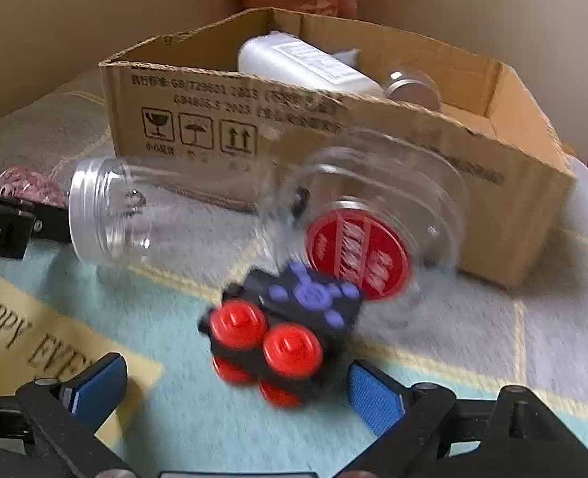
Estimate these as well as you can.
Q: depth from camera for the toy cube at (x=284, y=325)
(Unit: centimetres)
A: 13.9
Q: Depth of point (x=379, y=42) from the viewer, in centimetres?
A: 35.9
Q: Need the farther of point (x=402, y=16) and point (x=49, y=319) from the camera.
A: point (x=402, y=16)
Q: Tell me the distance from the camera to point (x=486, y=216). (Unit: centimetres)
A: 17.6
Q: Which is the far one, point (x=17, y=217) or point (x=23, y=123)?
A: point (x=23, y=123)
